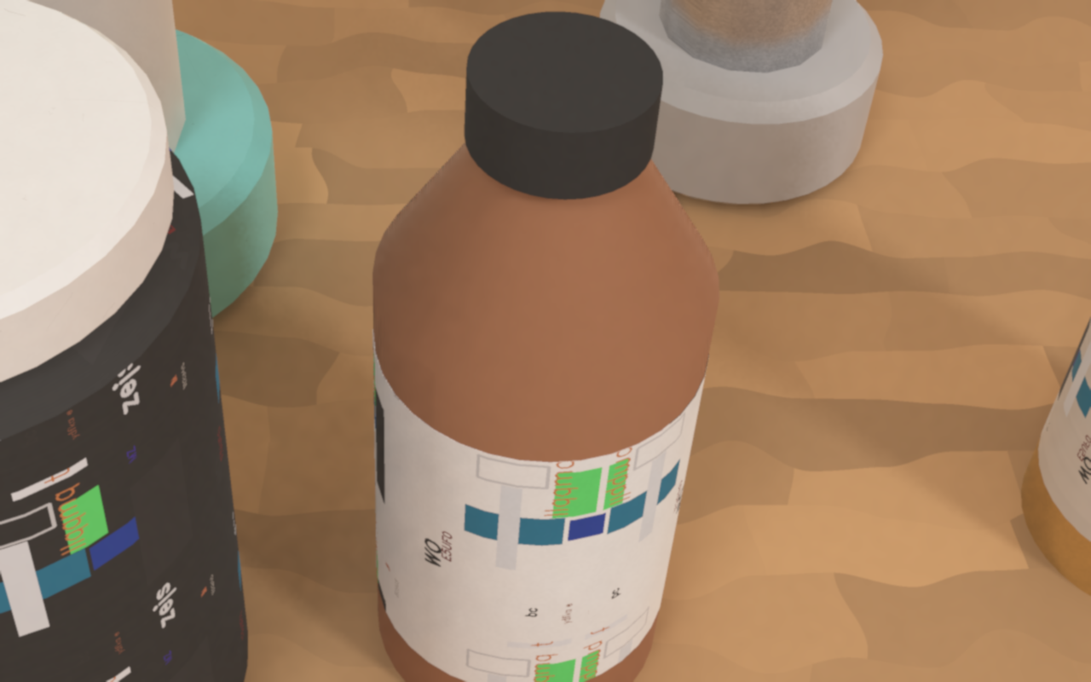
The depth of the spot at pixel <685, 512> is 0.380m.
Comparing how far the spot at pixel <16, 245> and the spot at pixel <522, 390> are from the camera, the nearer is the spot at pixel <16, 245>.
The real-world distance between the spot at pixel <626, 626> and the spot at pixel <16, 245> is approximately 0.147m.
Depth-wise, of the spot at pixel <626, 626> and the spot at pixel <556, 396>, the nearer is the spot at pixel <556, 396>.
